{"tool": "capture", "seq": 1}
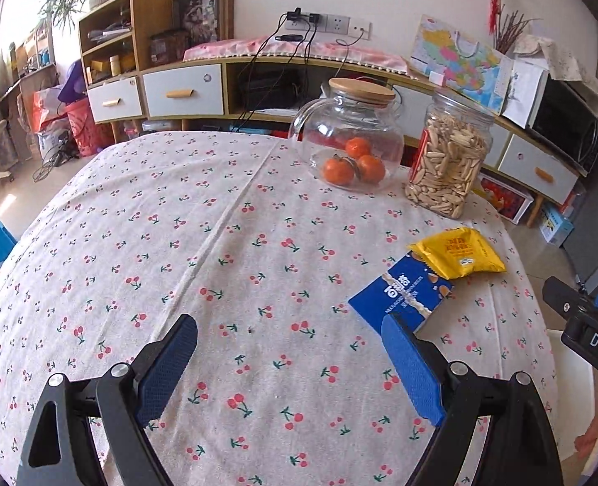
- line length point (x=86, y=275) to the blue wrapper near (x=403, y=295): 30.1 centimetres
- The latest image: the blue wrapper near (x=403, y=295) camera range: 19.4 centimetres
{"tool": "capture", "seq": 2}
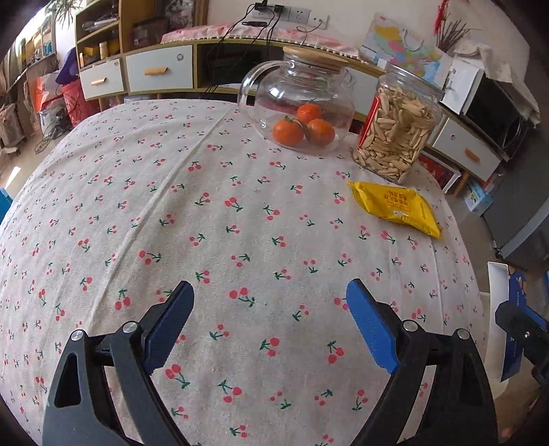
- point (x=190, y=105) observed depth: 30.2 centimetres
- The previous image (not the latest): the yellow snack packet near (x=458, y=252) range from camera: 24.3 centimetres
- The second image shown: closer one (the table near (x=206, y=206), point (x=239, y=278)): point (x=239, y=278)
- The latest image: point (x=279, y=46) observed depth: 53.0 centimetres
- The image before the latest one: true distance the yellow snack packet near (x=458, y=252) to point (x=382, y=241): 9.0 centimetres
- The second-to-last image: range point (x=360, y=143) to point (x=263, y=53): 66.0 centimetres
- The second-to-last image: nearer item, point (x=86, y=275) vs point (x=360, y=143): point (x=86, y=275)
